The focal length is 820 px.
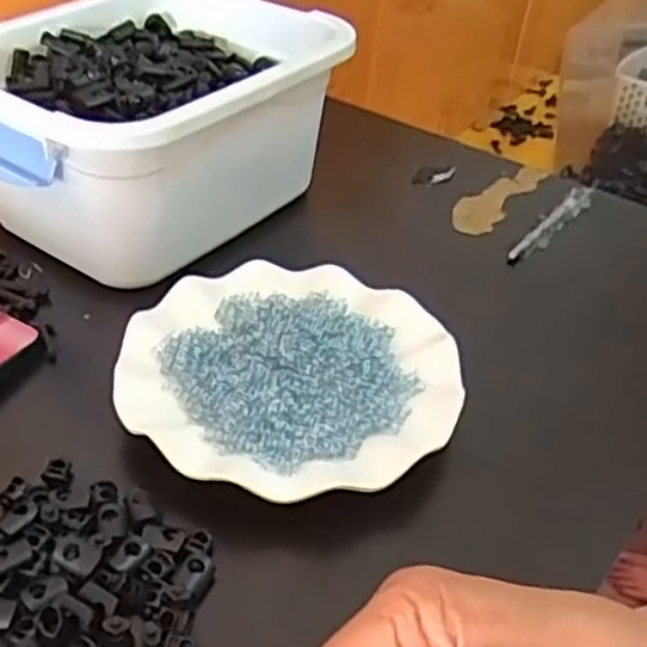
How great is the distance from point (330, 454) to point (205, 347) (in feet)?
0.321

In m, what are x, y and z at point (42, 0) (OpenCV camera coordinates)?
(-0.202, -0.231, 0.592)

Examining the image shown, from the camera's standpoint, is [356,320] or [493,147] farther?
[493,147]

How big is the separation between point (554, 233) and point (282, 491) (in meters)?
0.333

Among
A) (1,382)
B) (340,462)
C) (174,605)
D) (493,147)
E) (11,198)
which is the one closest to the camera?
(174,605)

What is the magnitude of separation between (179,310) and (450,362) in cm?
15.9

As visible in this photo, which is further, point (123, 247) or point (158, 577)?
point (123, 247)

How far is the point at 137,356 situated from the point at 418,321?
6.46 inches

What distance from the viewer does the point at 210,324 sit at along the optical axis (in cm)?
49.0

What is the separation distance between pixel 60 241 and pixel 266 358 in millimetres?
179

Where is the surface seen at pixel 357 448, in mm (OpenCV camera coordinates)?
(17, 64, 422)

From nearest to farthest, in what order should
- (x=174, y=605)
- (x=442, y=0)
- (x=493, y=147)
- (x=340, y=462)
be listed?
(x=174, y=605), (x=340, y=462), (x=493, y=147), (x=442, y=0)

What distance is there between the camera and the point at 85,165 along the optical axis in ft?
1.532

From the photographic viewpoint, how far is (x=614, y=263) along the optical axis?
24.24 inches

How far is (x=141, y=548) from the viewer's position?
365 mm

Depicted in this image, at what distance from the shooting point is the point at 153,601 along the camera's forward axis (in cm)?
34.6

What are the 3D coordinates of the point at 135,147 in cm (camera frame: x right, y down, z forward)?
(-10.2, -9.5, 44.5)

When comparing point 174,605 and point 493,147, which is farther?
point 493,147

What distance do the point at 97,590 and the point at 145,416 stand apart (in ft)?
0.327

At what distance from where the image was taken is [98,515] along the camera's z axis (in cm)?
38.1

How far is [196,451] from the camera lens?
40.5cm

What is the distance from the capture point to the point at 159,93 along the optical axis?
0.536 metres

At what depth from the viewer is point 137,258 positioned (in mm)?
546
